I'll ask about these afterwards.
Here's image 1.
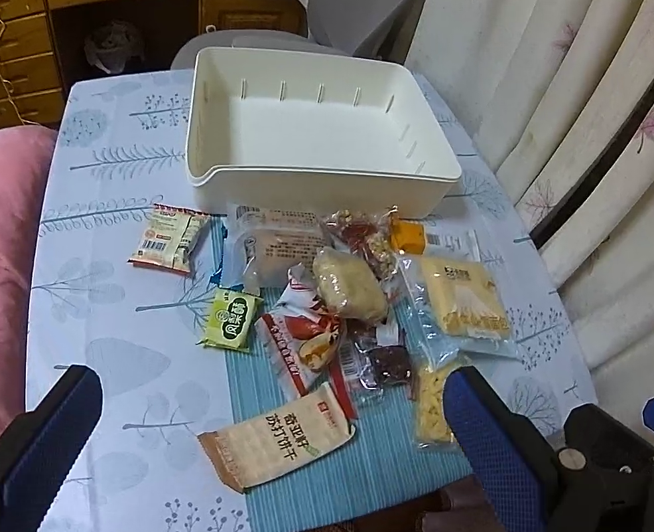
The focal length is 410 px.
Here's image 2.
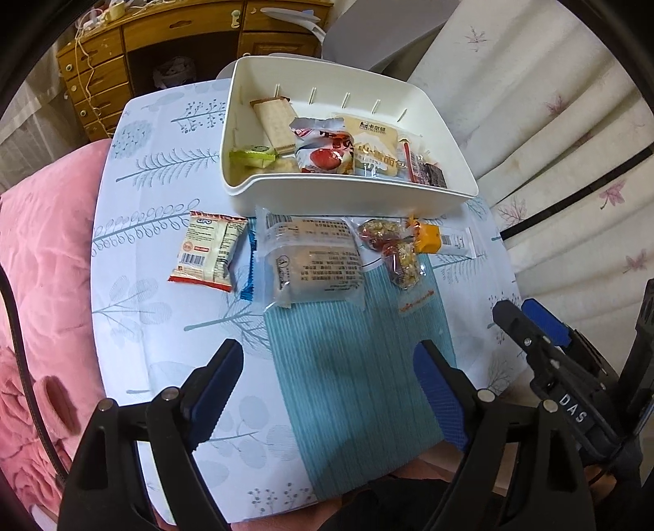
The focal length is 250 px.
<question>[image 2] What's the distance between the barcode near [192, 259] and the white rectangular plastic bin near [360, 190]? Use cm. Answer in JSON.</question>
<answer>{"answer_cm": 18.1}</answer>
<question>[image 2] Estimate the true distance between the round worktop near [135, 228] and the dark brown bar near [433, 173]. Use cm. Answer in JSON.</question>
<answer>{"answer_cm": 38.6}</answer>
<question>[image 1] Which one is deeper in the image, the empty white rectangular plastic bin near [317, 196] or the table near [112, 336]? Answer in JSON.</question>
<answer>{"answer": "empty white rectangular plastic bin"}</answer>
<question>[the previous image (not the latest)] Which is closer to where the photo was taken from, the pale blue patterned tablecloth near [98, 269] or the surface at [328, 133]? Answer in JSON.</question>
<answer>{"answer": "pale blue patterned tablecloth near [98, 269]"}</answer>
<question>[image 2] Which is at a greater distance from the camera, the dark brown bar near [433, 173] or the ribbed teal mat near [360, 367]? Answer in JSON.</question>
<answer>{"answer": "dark brown bar"}</answer>
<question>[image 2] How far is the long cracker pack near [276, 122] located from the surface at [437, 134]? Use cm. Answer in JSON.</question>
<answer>{"answer_cm": 24.7}</answer>
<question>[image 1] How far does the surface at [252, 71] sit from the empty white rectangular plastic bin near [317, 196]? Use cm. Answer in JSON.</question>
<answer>{"answer_cm": 24.2}</answer>
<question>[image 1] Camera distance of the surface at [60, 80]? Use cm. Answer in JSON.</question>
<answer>{"answer_cm": 105.1}</answer>
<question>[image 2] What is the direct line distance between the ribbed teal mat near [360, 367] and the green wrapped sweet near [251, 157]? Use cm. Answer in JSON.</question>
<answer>{"answer_cm": 25.5}</answer>
